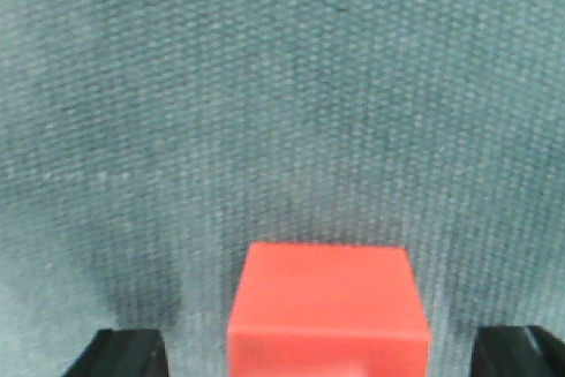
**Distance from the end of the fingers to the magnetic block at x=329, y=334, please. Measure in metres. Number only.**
0.031

